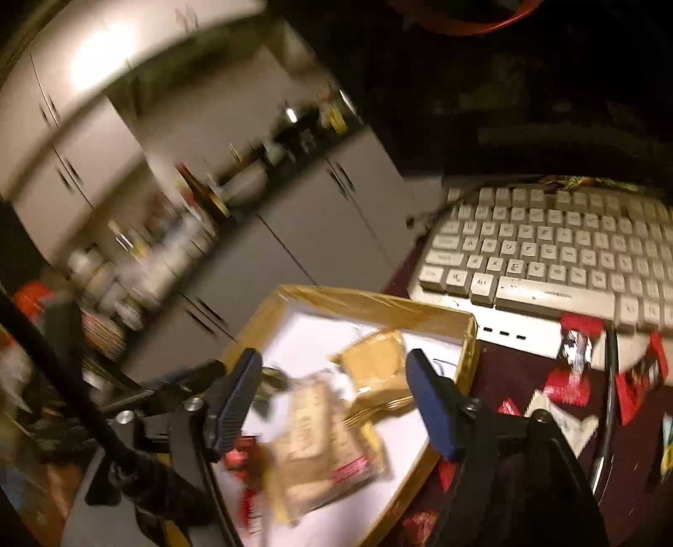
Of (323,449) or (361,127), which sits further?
(361,127)

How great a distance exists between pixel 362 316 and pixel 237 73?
5.158ft

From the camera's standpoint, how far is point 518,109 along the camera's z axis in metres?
0.14

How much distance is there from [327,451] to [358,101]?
0.33 meters

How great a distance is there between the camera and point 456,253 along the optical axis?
0.694 feet

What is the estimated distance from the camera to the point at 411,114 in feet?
0.73

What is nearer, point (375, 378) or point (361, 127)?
point (375, 378)

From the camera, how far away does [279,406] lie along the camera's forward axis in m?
0.23

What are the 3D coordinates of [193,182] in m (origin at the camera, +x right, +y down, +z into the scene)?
(-0.457, -0.328, 0.705)

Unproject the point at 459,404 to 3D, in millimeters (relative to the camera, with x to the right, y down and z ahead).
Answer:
(41, 40, 72)

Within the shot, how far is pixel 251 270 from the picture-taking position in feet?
2.85

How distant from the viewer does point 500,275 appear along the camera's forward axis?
6.89 inches

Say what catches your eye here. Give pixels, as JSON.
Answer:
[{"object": "white keyboard", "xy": [560, 248]}]

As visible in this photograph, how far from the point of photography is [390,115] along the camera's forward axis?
0.783 ft

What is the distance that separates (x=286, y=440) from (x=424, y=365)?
0.456 feet

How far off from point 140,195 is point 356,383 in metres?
1.29

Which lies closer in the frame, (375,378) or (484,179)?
(375,378)

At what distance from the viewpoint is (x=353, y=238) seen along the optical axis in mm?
1116
